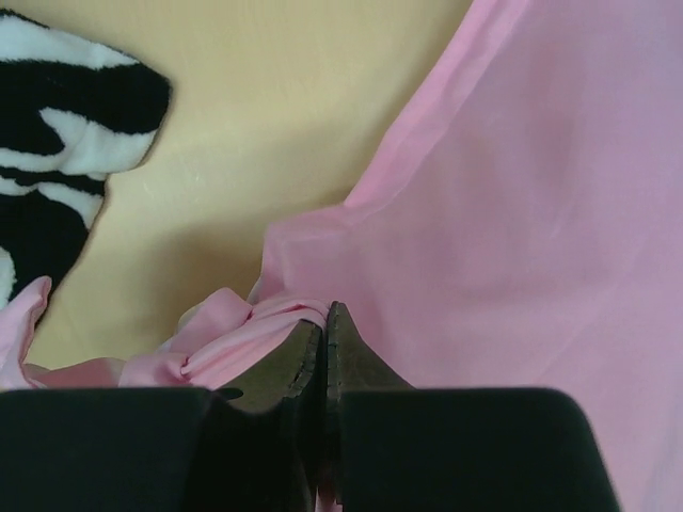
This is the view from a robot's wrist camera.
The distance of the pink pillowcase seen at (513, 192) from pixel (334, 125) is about fourteen centimetres.
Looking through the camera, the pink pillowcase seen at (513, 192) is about thirty-one centimetres away.
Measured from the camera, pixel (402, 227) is thirty-one centimetres away.
